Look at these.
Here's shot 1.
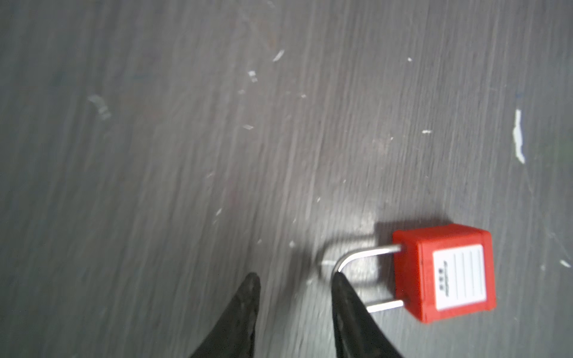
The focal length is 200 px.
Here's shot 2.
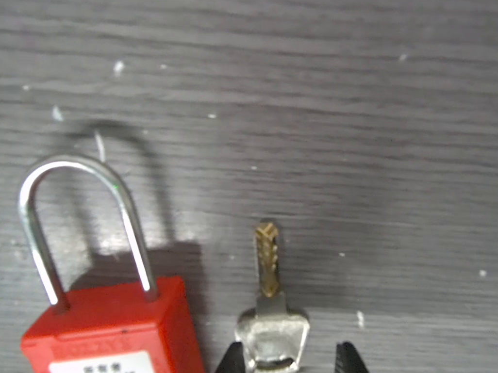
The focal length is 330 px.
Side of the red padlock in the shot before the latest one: right.
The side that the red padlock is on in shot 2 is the left.
